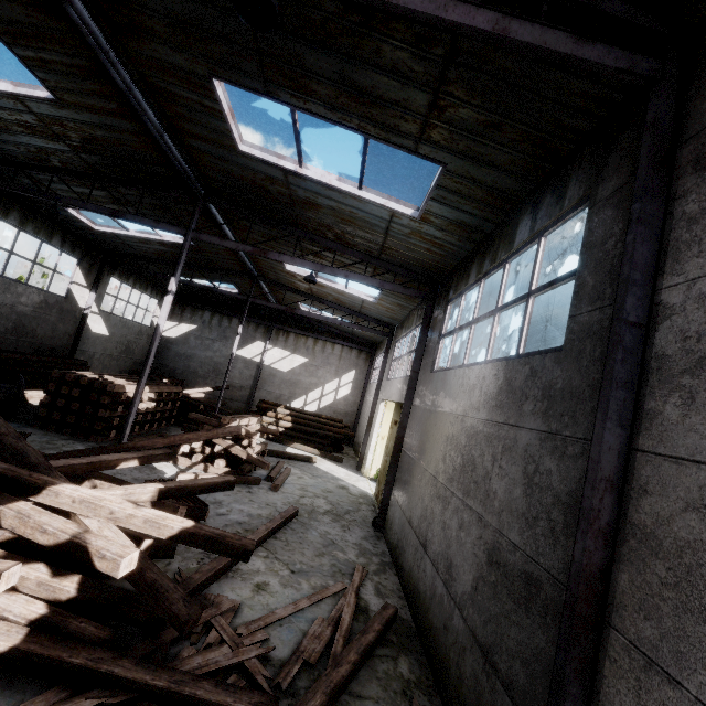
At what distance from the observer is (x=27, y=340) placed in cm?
1553

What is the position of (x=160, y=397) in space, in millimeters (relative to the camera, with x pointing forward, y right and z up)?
(15891, -8665, -2011)

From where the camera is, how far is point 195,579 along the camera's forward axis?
18.7 feet

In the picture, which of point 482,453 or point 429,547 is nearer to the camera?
point 482,453

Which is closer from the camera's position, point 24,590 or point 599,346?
point 599,346

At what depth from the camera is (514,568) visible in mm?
3969

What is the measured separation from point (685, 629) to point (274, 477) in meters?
11.9

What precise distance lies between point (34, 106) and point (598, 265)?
39.8 ft

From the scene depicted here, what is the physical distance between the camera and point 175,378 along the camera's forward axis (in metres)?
24.5

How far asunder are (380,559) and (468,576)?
4290mm

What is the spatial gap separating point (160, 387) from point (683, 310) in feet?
55.6

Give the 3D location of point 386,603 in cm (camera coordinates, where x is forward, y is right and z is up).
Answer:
(639, 61, -454)

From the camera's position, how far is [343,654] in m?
4.89

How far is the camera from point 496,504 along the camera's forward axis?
4664 millimetres

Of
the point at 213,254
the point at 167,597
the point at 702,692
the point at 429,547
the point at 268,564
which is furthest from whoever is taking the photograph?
the point at 213,254

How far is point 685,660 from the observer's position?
7.03ft

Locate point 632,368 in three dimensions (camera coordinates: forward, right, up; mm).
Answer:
(2984, 2364, -135)

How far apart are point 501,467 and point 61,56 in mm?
10729

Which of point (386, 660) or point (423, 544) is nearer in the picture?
point (386, 660)

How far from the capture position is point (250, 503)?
33.3 feet

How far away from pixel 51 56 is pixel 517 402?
34.5 ft

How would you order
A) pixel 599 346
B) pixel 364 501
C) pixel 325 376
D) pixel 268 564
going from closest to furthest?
pixel 599 346 < pixel 268 564 < pixel 364 501 < pixel 325 376

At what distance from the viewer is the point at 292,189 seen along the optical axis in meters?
9.01
